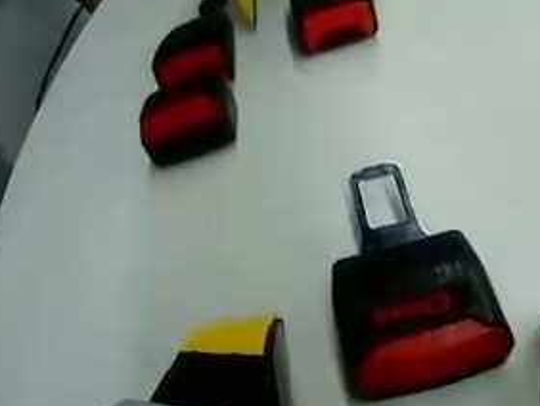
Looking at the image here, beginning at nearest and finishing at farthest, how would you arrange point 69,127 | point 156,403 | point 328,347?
point 156,403
point 328,347
point 69,127

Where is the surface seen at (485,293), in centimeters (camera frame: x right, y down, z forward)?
(5.6, 2.6, 9.6)

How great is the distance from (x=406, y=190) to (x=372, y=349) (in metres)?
0.078

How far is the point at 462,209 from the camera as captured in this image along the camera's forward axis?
145mm

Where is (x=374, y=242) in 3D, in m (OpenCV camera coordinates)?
(0.034, 0.013, 0.132)

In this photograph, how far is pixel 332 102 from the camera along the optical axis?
20.8 centimetres

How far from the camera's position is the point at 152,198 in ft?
0.693

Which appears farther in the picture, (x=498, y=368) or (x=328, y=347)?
(x=328, y=347)

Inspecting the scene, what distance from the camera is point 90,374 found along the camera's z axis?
6.31 inches

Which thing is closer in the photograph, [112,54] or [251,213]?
[251,213]

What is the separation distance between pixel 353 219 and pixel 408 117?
0.062 meters

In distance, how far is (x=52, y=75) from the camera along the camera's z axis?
1.287 feet

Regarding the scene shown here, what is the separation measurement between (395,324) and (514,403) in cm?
5.2

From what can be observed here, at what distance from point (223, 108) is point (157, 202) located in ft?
0.192

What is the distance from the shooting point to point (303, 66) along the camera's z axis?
237 mm

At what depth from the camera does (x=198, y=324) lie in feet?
0.517

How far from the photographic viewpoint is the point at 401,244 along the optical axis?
0.384ft

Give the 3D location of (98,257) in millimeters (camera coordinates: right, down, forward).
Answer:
(-92, 30, 199)

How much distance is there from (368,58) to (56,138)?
0.247 meters

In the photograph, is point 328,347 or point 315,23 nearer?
point 328,347

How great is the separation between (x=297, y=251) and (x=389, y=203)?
42 millimetres

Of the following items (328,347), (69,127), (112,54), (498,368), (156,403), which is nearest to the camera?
(156,403)

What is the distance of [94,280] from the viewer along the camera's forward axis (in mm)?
191
